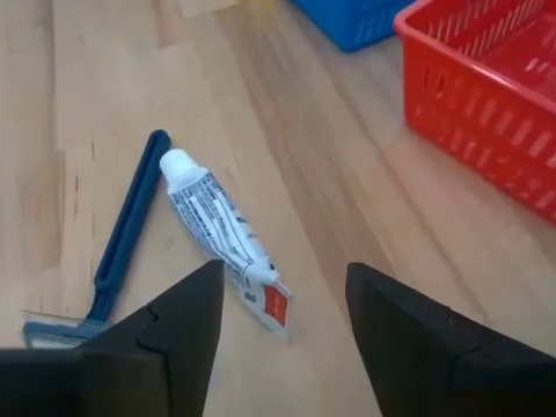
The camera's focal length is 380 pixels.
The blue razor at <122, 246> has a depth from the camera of 16 cm.
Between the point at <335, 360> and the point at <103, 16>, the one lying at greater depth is the point at <103, 16>.
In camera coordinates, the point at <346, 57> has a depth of 23 cm.
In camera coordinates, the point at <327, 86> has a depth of 22 cm.
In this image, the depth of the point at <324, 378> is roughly 14 cm.
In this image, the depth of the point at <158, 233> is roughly 17 cm.
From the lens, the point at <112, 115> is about 21 cm away.
